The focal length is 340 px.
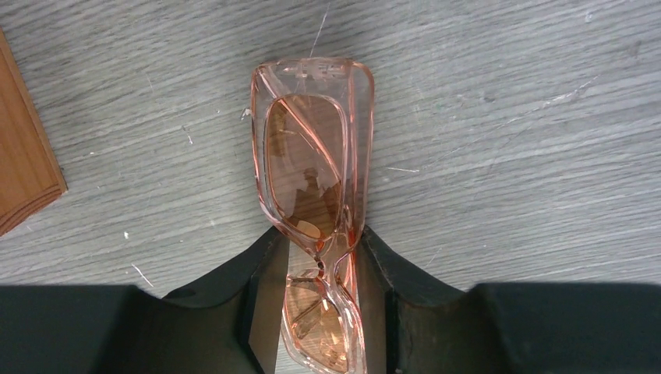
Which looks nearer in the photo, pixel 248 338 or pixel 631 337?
pixel 631 337

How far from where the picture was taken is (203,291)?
0.07 meters

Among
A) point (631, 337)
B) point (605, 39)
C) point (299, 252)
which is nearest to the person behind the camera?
point (631, 337)

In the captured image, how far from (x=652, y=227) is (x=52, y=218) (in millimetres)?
267

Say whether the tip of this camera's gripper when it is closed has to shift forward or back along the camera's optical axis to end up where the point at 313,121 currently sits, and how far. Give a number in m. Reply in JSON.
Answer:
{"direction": "back", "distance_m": 0.028}

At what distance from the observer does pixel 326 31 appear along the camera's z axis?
0.369ft

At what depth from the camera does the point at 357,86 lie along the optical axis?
0.378 feet

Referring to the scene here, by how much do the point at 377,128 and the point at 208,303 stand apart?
0.09 m

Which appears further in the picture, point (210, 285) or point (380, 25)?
point (380, 25)

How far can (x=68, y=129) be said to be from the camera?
5.26 inches

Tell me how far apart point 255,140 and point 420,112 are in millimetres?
63

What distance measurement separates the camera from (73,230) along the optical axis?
0.517 ft

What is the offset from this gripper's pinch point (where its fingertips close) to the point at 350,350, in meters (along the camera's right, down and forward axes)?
(0.014, 0.056, 0.007)

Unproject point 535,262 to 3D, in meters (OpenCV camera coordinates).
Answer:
(0.097, 0.033, 0.154)

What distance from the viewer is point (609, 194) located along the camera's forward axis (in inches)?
5.37

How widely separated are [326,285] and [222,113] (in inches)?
3.26

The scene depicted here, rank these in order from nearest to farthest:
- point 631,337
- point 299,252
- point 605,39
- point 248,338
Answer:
1. point 631,337
2. point 248,338
3. point 605,39
4. point 299,252

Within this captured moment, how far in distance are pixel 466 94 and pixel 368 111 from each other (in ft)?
0.12

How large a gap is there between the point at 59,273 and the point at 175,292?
144 mm

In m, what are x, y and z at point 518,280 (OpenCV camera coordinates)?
(0.092, 0.043, 0.160)

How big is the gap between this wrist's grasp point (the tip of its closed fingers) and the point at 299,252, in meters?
0.01

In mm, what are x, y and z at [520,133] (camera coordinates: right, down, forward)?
(73, -22, 126)

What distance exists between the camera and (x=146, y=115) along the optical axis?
5.09 inches

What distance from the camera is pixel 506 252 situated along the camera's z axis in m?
0.15

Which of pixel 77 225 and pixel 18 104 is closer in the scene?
pixel 18 104

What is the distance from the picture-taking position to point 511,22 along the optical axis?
4.28 inches

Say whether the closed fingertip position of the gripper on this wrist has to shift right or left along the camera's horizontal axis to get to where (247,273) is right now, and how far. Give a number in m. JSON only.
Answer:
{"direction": "left", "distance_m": 0.018}
